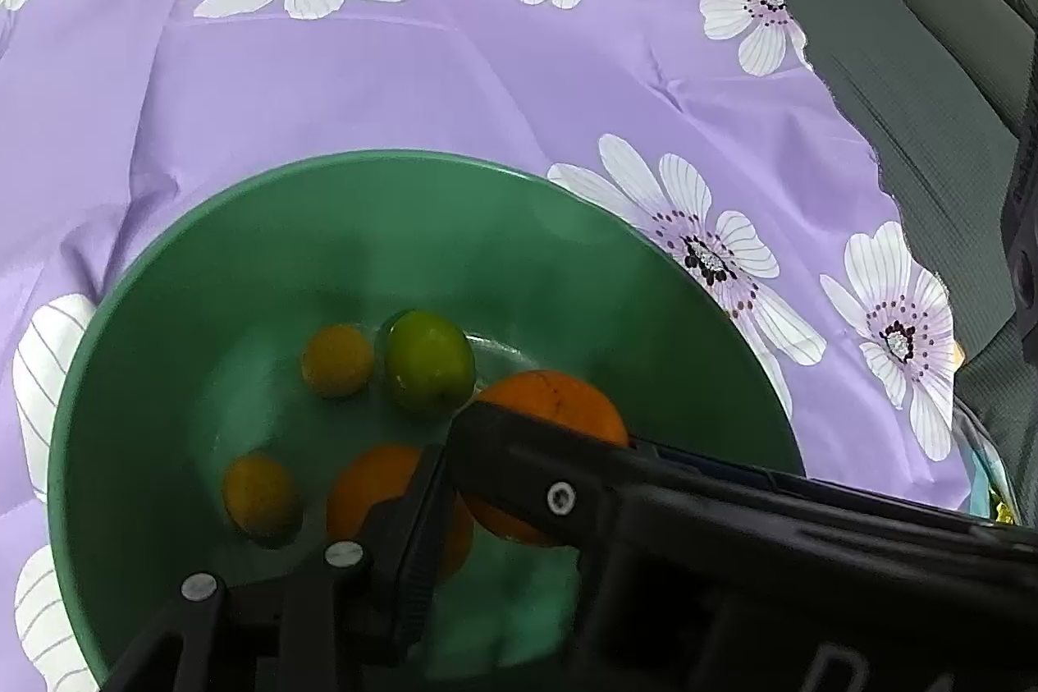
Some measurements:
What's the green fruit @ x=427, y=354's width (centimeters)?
3.2 cm
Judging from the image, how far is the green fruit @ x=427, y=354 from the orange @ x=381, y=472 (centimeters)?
5.3 cm
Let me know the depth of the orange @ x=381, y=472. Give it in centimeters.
12.6 cm
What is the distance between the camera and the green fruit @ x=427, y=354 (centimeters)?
16.9 cm
